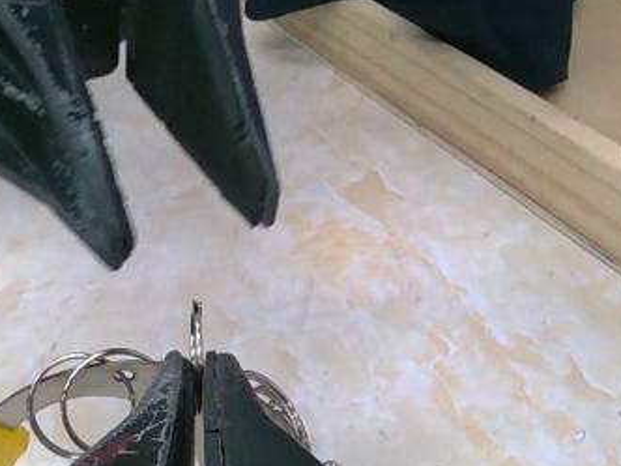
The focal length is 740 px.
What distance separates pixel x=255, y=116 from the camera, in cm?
Maybe 16.8cm.

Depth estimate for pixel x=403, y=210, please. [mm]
Approximately 407mm.

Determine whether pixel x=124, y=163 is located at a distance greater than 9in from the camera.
yes

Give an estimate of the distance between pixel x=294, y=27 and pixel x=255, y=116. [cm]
Around 37.1cm.

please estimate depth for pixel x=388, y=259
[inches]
Around 15.0in.

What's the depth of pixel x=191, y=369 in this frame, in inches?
It's 5.2in away.

